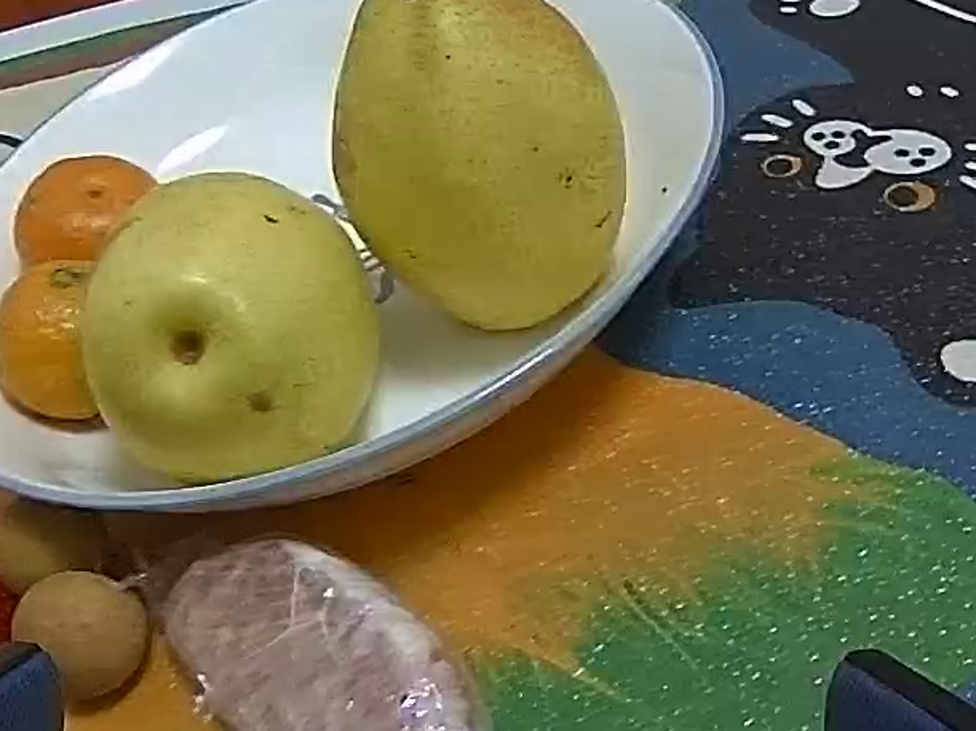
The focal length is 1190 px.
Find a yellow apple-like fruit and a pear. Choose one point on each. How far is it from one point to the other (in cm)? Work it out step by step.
Yellow apple-like fruit: pixel (230, 331), depth: about 20.9 cm
Pear: pixel (478, 147), depth: about 21.8 cm
Gap across the image: about 5.6 cm
Depth gap = 21.8 - 20.9 = 0.9 cm
Straight-line distance = sqrt(gap across the image^2 + depth gap^2) = sqrt(5.6^2 + 0.9^2) = 5.7 cm
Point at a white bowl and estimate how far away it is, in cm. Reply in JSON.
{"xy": [662, 67], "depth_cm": 27.6}
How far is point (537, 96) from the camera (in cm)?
21.9
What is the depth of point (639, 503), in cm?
23.1
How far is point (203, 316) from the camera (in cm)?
20.9
